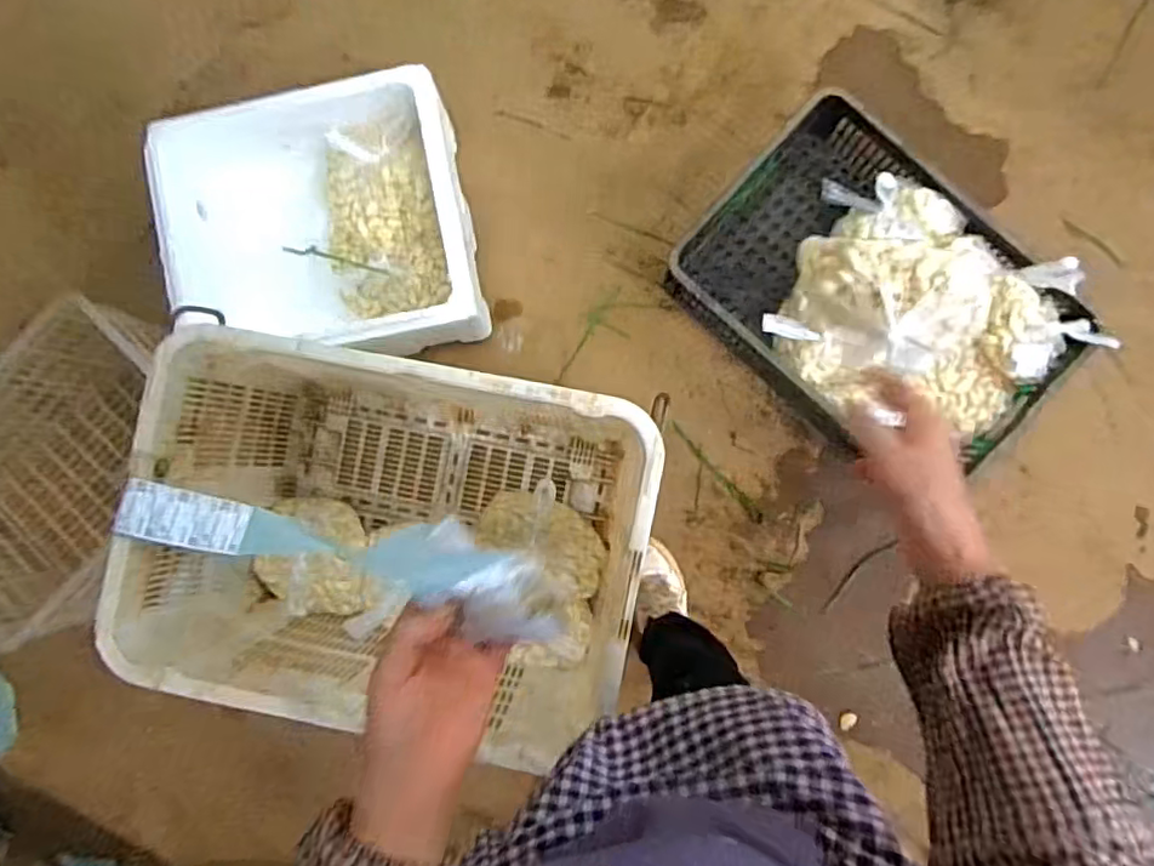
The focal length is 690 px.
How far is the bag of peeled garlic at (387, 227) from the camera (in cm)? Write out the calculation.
Edge pixels: (361, 123), (399, 314)
Actual size ~ 35.2 cm
Size in the image = sqrt((399 - 361)**2 + (314 - 123)**2) = 195 px
Distance = focal length * actual size / size in the image = 690 * 35.2 / 195 = 124.6 cm
